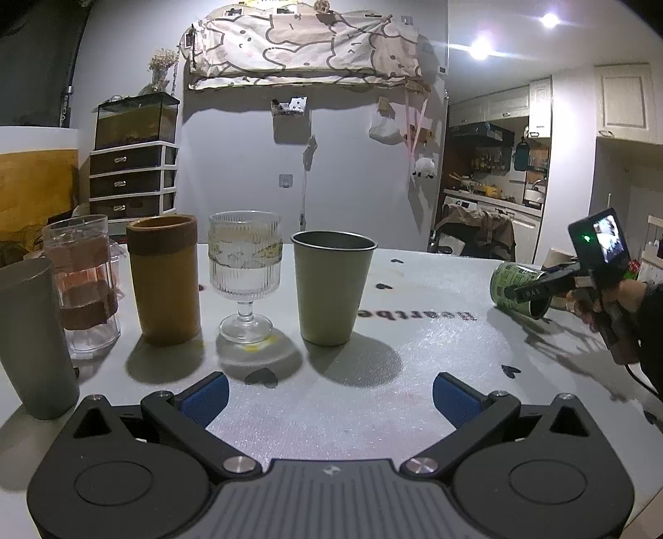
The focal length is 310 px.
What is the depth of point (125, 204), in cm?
91.4
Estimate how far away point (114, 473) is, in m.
0.048
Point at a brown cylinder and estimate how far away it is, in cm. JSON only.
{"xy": [162, 246], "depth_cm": 24.2}
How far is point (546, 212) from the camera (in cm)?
170.1
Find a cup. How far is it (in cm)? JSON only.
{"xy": [332, 263], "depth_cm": 26.8}
